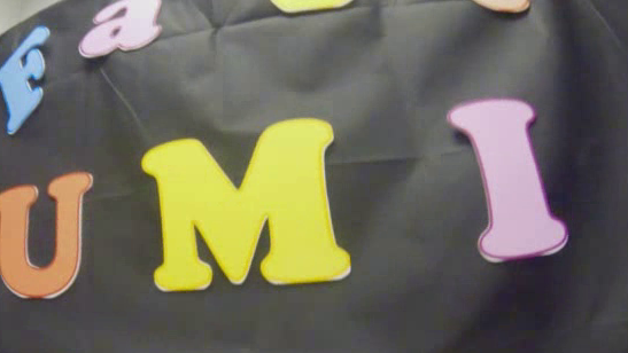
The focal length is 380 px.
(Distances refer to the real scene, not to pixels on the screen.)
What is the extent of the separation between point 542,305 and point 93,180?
901mm

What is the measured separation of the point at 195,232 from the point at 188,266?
0.071m

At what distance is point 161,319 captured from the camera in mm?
571

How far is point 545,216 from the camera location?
1.723 feet

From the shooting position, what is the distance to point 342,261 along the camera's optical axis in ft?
1.892

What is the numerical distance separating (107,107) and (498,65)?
0.799m

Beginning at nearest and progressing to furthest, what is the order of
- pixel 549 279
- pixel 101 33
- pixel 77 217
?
1. pixel 549 279
2. pixel 77 217
3. pixel 101 33

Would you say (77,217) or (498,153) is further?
(77,217)

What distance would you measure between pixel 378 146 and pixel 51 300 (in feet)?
2.440

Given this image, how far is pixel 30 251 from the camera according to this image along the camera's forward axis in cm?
62.0

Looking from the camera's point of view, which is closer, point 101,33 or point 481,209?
point 481,209

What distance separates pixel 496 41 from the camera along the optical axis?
0.629m

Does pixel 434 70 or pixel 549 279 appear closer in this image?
pixel 549 279

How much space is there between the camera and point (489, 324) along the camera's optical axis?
20.57 inches

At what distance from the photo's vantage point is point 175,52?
719mm

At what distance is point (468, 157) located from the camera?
1.913ft

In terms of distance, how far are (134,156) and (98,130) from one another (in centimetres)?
13.4

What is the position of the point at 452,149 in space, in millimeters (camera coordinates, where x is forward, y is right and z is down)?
(595, 237, -62)

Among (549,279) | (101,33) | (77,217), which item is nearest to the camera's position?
(549,279)

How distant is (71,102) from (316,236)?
65.9 cm

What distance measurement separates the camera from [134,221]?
623 millimetres

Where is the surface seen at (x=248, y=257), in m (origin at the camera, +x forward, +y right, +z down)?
(0.588, -0.108, 0.152)

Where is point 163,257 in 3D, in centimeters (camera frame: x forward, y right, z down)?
(60.2, -27.0, 15.9)
